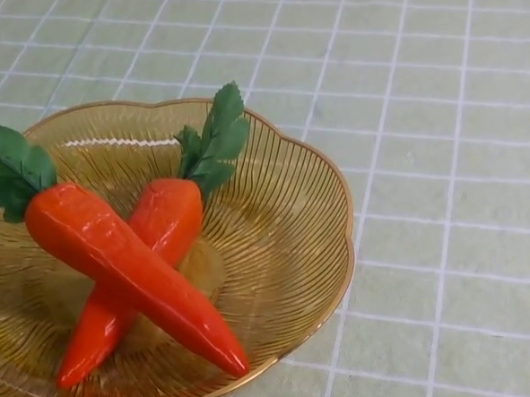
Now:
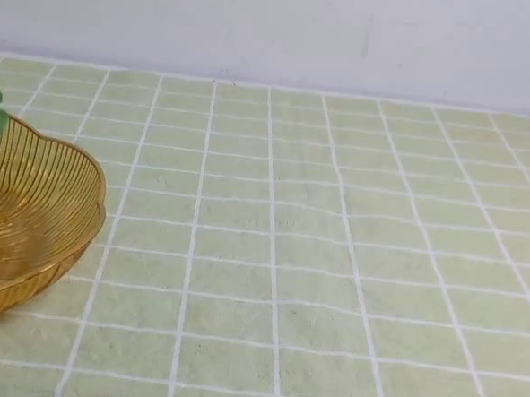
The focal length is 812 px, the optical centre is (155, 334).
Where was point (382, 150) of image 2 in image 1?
out of view
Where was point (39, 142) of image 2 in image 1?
[281, 145]
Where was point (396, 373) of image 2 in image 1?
out of view
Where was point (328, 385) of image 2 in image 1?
out of view
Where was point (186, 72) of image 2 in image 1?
out of view
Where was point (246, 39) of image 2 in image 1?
out of view
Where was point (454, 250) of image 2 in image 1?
out of view
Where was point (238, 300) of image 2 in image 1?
[495, 335]
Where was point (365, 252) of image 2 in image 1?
out of view
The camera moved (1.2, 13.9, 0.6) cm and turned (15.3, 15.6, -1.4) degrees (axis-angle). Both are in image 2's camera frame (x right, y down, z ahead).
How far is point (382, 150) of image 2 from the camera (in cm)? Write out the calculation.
Match in image 1: out of view, so can't triangulate
Depth ≈ 62.9 cm
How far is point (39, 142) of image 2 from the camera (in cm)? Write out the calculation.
Match in image 1: (281, 145)
Lens distortion: small
Without the rotation = (281, 145) rotated by (-15.3, -15.6, 1.4) degrees = (59, 367)
Parallax in y = 367 − 142 = 225 px
Pixels from centre = 367 − 334 = 33 px
Depth = (focal length × move down − pixels from centre × move ahead) / parallax = (812 × 13.9 − 33 × 0.6) / 225 = (11286.8 − 19.8) / 225 = 11267 / 225 = 50.1 cm
